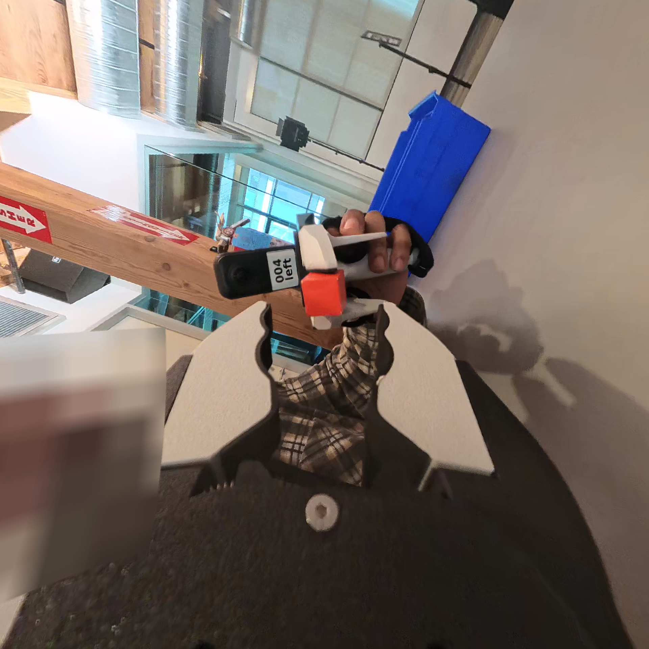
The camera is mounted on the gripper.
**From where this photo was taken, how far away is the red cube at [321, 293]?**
142 millimeters

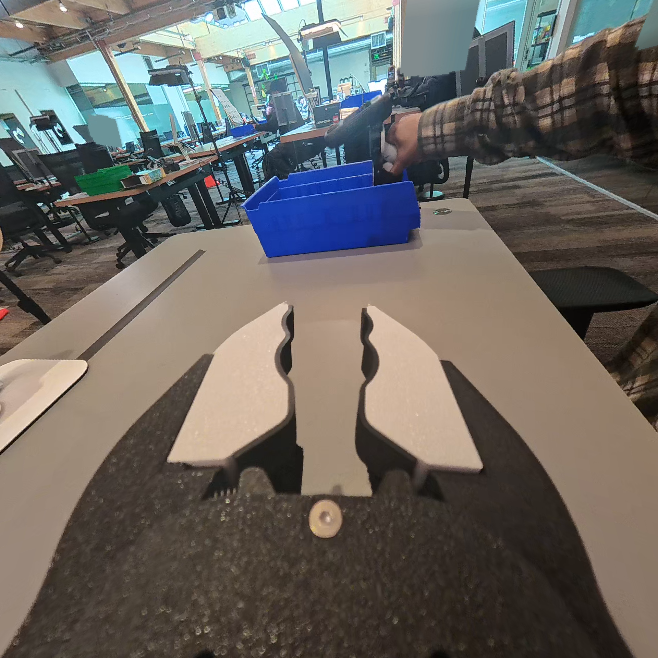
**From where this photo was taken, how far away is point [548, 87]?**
348 millimeters

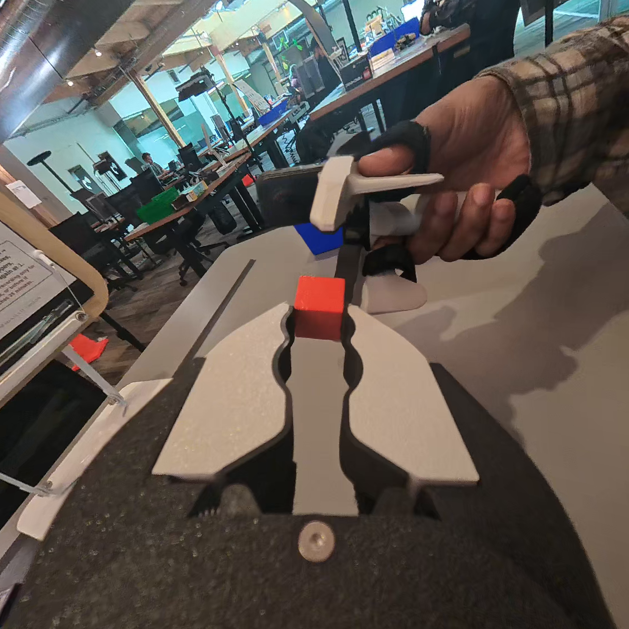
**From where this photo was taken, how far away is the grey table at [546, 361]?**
241 millimeters

